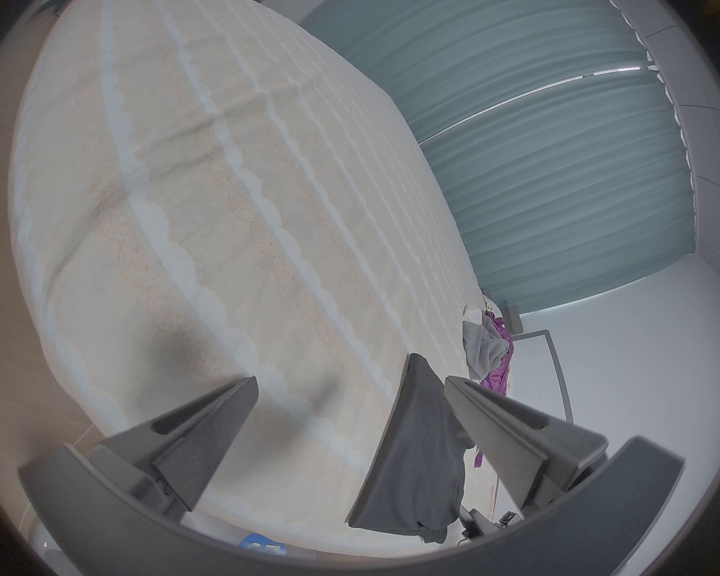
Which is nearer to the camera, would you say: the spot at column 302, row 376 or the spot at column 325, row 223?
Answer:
spot at column 302, row 376
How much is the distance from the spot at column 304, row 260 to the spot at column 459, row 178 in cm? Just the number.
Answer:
161.5
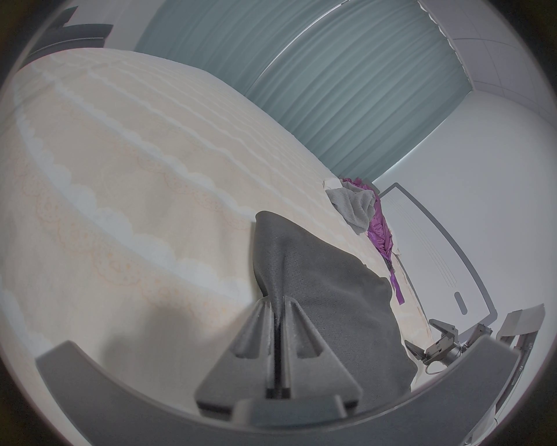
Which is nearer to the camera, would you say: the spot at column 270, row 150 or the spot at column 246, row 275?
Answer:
spot at column 246, row 275
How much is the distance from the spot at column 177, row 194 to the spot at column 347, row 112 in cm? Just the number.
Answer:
170.7
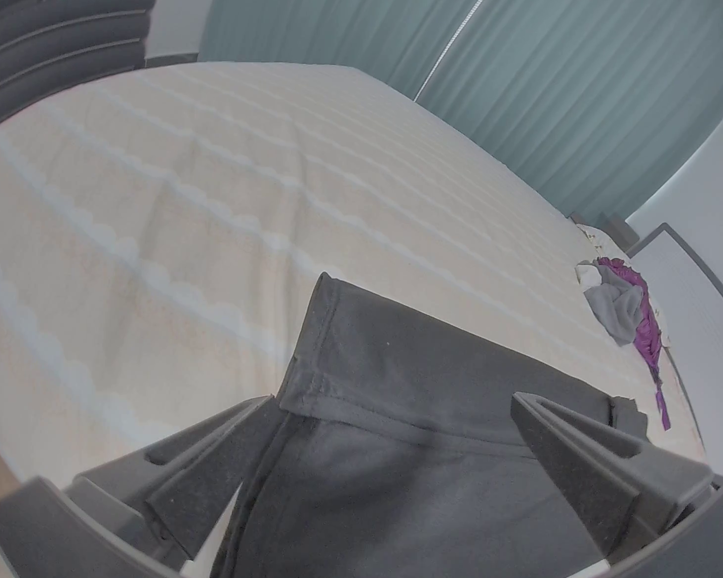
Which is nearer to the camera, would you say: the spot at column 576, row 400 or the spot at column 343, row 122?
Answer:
spot at column 576, row 400
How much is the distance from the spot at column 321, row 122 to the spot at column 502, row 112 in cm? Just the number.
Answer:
136.1
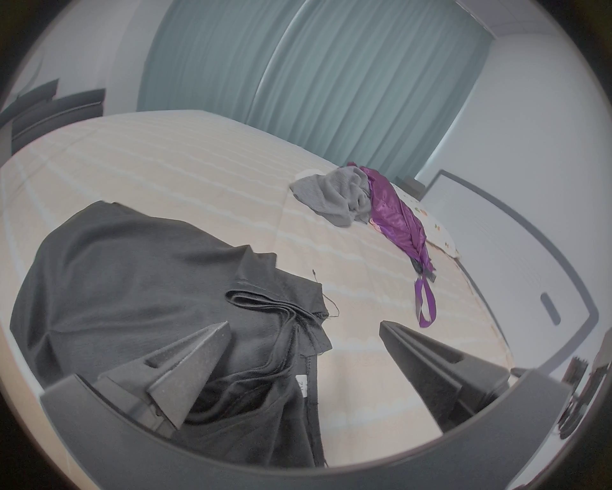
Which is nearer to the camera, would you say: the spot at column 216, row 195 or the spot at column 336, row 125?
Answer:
spot at column 216, row 195
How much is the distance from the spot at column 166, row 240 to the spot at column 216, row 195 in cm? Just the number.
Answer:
14.6
